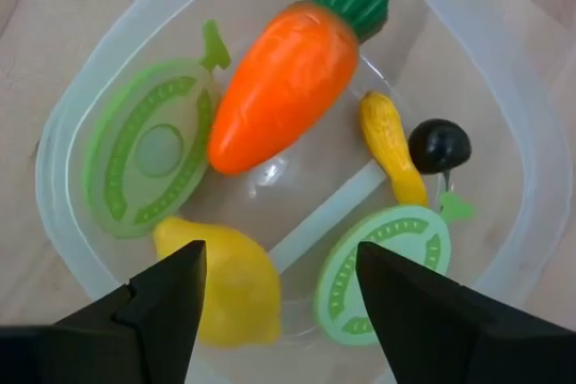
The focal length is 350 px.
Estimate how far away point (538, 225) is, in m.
0.22
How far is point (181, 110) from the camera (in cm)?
14.6
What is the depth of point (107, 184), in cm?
14.0
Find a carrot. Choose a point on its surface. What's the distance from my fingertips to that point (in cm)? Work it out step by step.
Where the fingertips would meet: at (283, 255), depth ≈ 11.0 cm
Carrot: at (299, 63), depth ≈ 13.1 cm
Forward = object depth - fingertip depth = 13.1 - 11.0 = 2.1 cm
Right of the fingertips ≈ 0.8 cm
Down from the fingertips ≈ -6.9 cm
Total distance = sqrt(forward^2 + right^2 + down^2) = sqrt(2.1^2 + 0.8^2 + (-6.9)^2) = 7.3 cm
